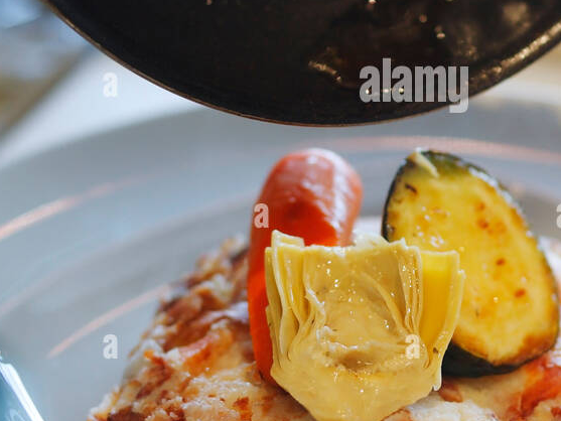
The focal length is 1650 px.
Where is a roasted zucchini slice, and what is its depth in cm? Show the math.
Position in the image: (483, 255)
Opposite edges: (422, 151), (528, 359)
Span in pixels = √((528 - 422)² + (359 - 151)²) = 233 px
True span ≈ 5.3 cm
Distance = focal length × true span / span in pixels = 1650 × 5.3 / 233 = 37.5 cm
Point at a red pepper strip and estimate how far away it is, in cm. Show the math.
Position in the image: (299, 212)
Opposite edges: (254, 358), (329, 153)
Span in pixels = √((329 - 254)² + (358 - 153)²) = 218 px
True span ≈ 5.1 cm
Distance = focal length × true span / span in pixels = 1650 × 5.1 / 218 = 38.6 cm
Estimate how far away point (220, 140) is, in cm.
48.5
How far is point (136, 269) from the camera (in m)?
0.429
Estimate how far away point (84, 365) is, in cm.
39.0
